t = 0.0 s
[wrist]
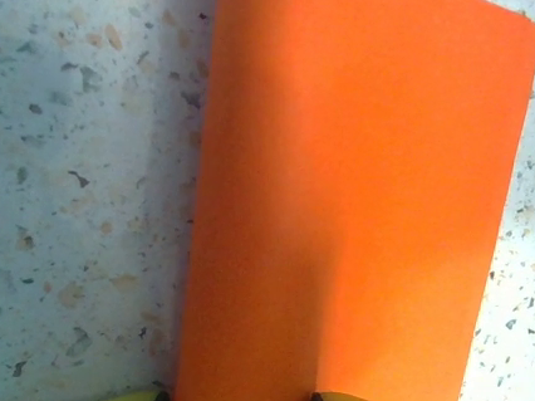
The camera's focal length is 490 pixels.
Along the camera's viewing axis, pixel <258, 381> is 84 mm out.
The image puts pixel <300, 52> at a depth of 80 mm.
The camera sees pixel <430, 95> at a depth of 106 mm.
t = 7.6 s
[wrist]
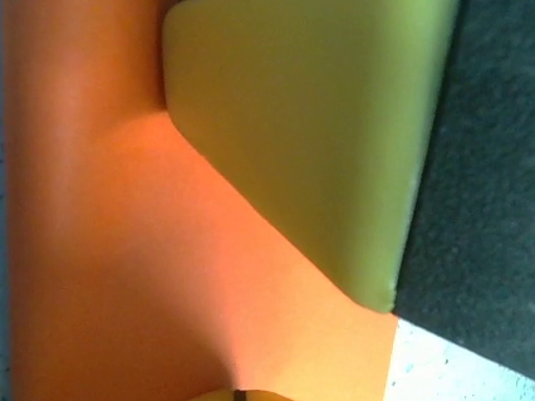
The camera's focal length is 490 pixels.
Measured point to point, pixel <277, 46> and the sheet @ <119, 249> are 35 mm apart.
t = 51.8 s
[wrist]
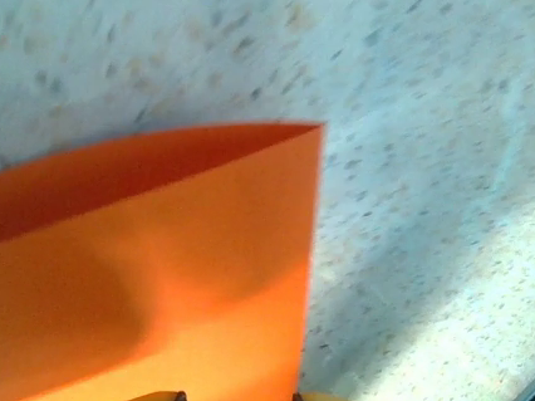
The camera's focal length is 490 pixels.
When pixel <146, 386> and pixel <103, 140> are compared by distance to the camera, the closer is pixel <103, 140>.
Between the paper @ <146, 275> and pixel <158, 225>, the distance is 11 mm.
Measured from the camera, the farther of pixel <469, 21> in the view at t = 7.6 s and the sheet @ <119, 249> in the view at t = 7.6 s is the sheet @ <119, 249> in the view at t = 7.6 s.
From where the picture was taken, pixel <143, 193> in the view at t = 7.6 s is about 66 mm away.
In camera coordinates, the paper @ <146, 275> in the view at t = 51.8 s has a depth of 96 mm.
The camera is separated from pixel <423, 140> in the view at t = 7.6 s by 41 mm.
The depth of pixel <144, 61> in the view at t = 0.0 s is 78 mm.
